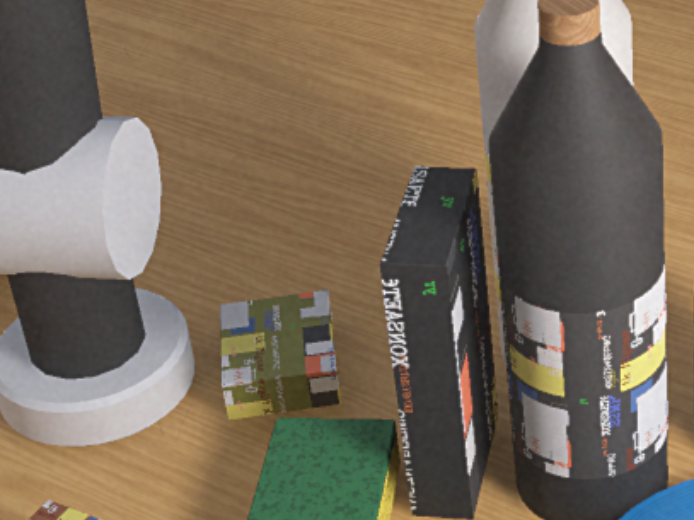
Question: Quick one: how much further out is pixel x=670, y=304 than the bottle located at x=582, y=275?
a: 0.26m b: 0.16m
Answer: a

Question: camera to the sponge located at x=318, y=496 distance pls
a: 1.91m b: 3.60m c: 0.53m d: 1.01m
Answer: d

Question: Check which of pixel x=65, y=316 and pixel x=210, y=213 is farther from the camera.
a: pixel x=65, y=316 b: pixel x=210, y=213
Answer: b

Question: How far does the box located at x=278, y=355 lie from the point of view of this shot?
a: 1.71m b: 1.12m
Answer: b

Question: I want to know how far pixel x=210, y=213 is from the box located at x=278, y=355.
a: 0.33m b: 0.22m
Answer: b

